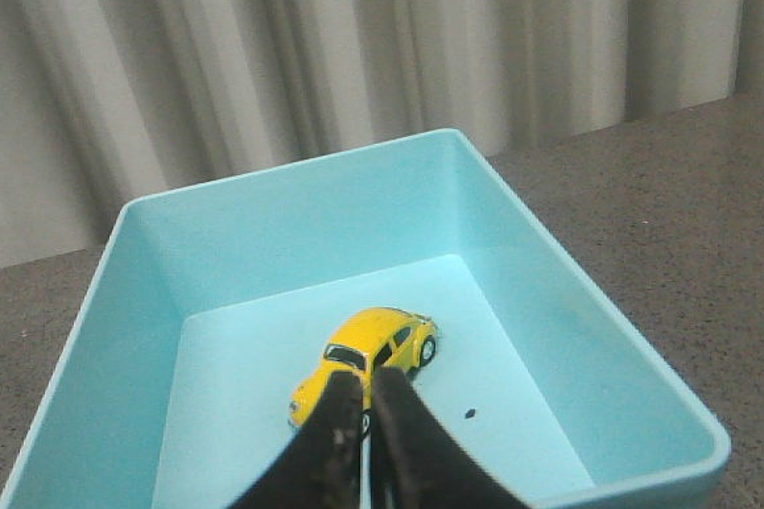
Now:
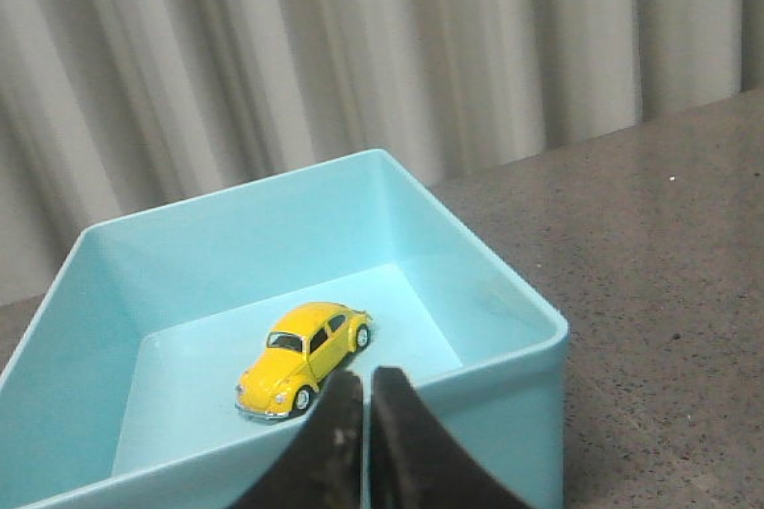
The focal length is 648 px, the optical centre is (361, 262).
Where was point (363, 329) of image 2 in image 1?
[429, 340]
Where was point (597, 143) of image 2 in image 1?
[684, 117]
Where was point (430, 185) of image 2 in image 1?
[494, 153]
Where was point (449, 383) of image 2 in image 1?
[580, 505]
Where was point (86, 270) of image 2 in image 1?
[128, 254]
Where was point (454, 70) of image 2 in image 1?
[532, 26]
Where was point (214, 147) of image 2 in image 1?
[263, 103]
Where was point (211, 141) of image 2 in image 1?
[260, 97]
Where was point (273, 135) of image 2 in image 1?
[327, 91]
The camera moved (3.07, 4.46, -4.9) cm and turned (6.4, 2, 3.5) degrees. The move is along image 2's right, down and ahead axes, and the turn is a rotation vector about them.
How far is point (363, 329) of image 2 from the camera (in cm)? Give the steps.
Same point in image 1: (429, 340)
Lens distortion: small
Corrected for the turn = (429, 340) rotated by (-6.4, -2, -3.5) degrees = (414, 411)
Parallax in y = 411 - 329 = 82 px
Pixels from centre = 411 - 262 = 149 px
Depth = (focal length * move down - pixels from centre * move ahead) / parallax = (648 * 4.46 - 149 * (-4.9)) / 82 = (2890.08 - (-730.1)) / 82 = 3620.18 / 82 = 44.1 cm
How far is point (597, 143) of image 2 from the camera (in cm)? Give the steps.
Same point in image 1: (684, 117)
Lens distortion: small
Corrected for the turn = (684, 117) rotated by (-6.4, -2, -3.5) degrees = (643, 175)
Parallax in x = 643 - 597 = 46 px
Pixels from centre = 643 - 361 = 282 px
Depth = (focal length * move right - pixels from centre * move ahead) / parallax = (648 * 3.07 - 282 * (-4.9)) / 46 = (1989.36 - (-1381.8)) / 46 = 3371.16 / 46 = 73.3 cm
